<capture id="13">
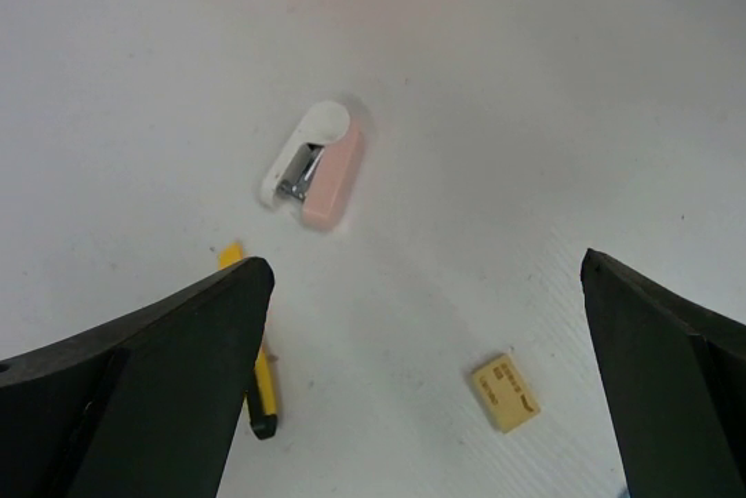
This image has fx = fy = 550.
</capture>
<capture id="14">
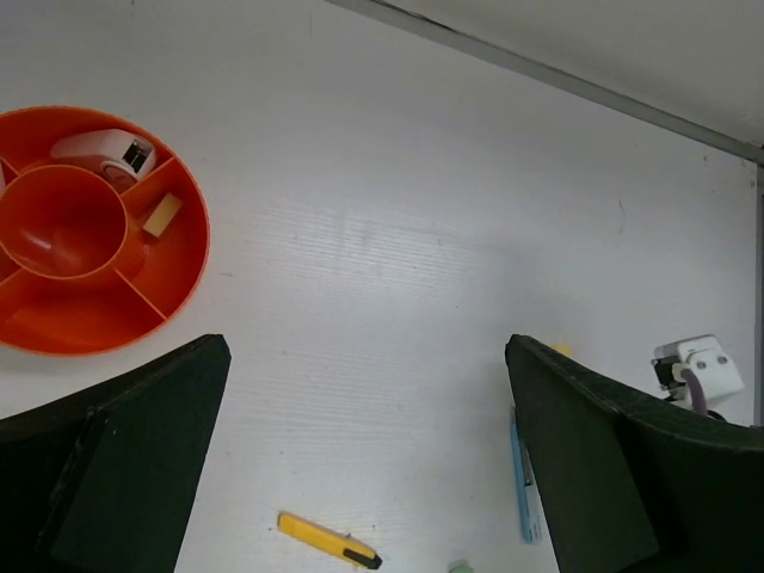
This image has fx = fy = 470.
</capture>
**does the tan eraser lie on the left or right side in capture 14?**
Left.

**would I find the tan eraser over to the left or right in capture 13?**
Right.

